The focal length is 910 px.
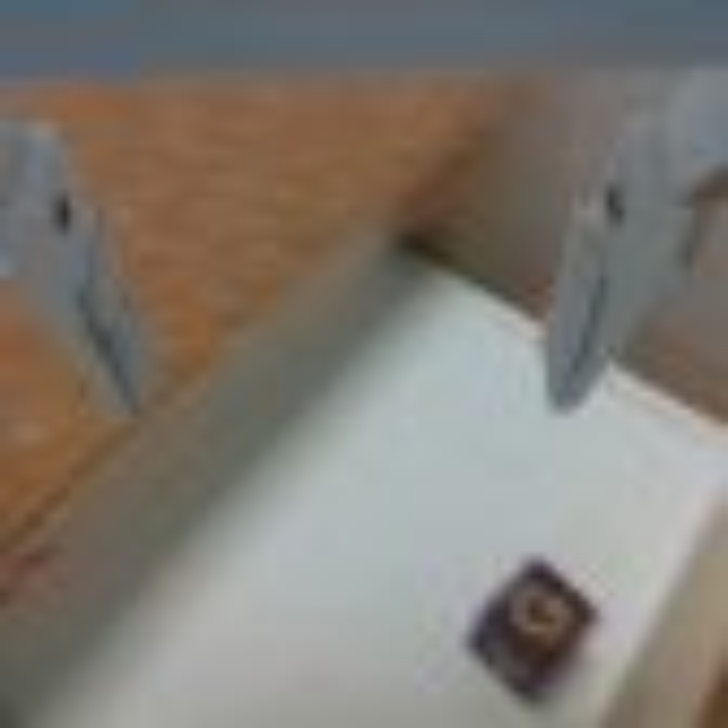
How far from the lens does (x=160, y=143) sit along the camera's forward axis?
0.368m

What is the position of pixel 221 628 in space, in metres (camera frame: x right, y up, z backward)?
(-0.060, -0.104, -0.363)

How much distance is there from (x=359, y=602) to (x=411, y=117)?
20.5 centimetres

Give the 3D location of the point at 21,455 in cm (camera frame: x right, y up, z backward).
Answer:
(-10.8, -2.8, -28.4)

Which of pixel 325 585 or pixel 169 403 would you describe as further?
pixel 325 585

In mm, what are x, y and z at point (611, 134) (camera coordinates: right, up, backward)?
(110, 107, -423)

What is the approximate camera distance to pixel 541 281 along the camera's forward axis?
485 mm

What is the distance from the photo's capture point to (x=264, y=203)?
1.161 ft

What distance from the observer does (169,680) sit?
0.350 metres

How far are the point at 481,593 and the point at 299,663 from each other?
0.079m

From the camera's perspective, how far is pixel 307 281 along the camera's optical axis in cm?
34.4

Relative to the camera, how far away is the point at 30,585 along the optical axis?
0.936 feet

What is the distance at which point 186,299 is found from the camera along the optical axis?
324 mm

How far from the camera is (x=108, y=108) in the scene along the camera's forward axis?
37.7cm

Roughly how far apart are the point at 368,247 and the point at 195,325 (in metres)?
0.091

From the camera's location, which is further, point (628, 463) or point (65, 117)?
point (628, 463)

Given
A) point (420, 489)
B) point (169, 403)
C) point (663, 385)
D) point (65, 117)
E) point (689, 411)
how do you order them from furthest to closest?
point (663, 385) → point (689, 411) → point (420, 489) → point (65, 117) → point (169, 403)

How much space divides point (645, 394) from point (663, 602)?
0.107m

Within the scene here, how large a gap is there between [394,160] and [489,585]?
0.590 ft

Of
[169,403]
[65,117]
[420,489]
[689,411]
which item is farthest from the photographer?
[689,411]

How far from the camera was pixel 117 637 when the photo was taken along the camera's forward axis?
1.177 feet

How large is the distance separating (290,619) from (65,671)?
8.7 centimetres
